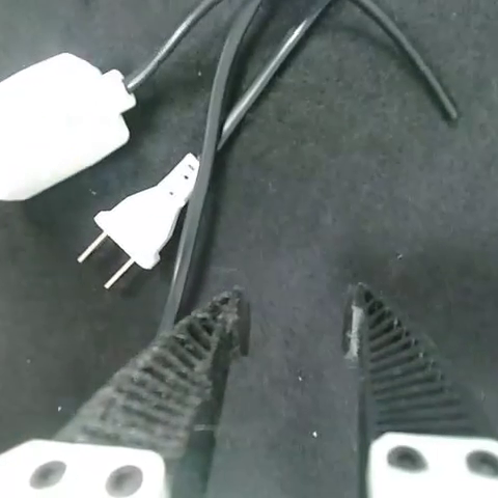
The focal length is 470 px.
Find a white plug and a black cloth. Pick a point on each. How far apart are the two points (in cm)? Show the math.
White plug: at (141, 222), depth ≈ 15.3 cm
Black cloth: at (482, 223), depth ≈ 15.5 cm
Gap across the image ≈ 11.1 cm
Depth gap = 15.5 - 15.3 = 0.2 cm
Total distance = √(gap across the image² + depth gap²) = √(11.1² + 0.2²) = 11.1 cm
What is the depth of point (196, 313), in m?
0.115
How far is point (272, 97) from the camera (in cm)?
15.5
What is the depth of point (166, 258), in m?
0.164
